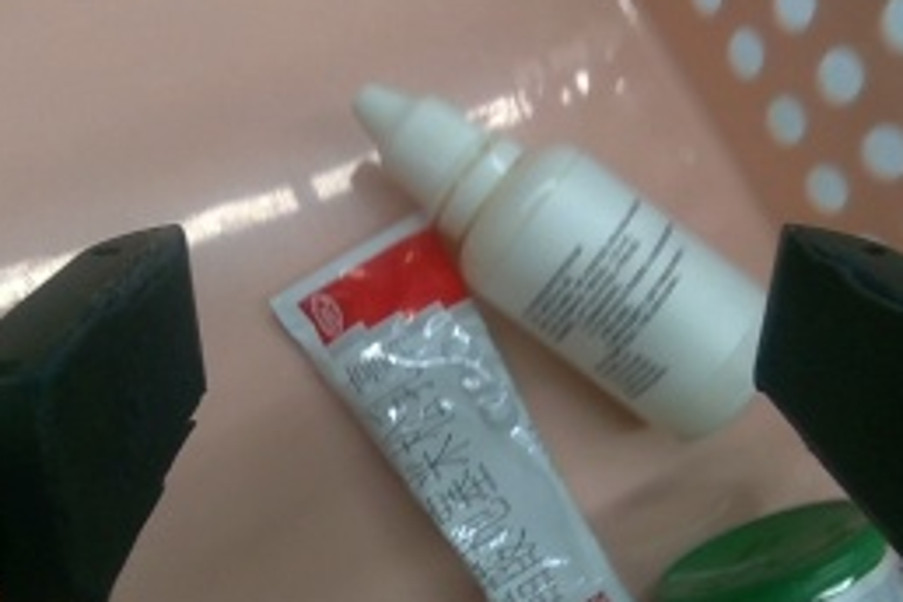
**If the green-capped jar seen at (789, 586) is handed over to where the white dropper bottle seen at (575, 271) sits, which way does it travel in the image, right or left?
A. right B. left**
B

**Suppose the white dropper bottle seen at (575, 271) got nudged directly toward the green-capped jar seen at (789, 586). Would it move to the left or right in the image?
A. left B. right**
B

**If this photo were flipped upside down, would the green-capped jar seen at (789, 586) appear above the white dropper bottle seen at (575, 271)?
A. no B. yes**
B

